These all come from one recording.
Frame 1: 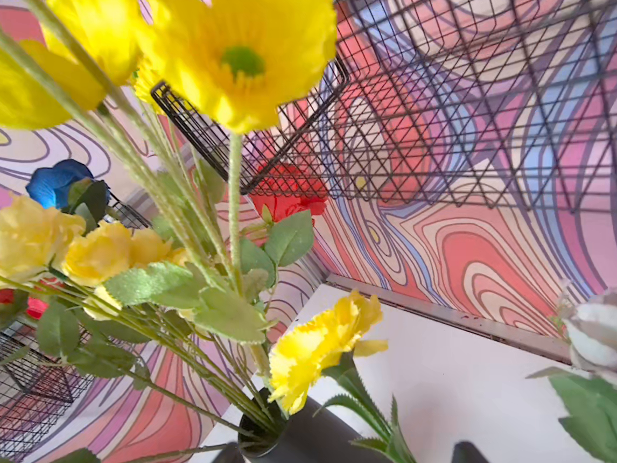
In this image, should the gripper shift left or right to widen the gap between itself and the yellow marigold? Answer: Right
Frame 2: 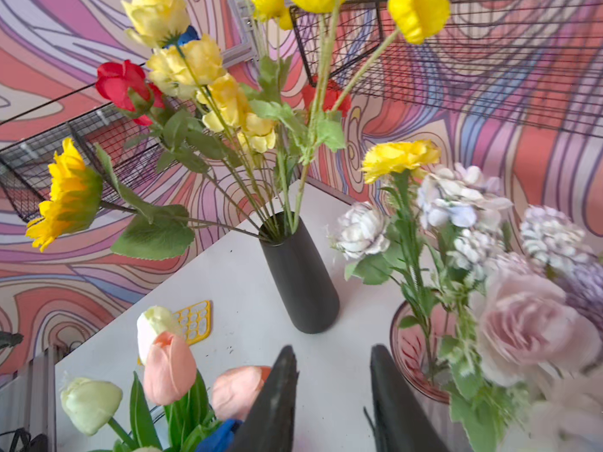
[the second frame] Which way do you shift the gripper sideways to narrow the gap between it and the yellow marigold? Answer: Left
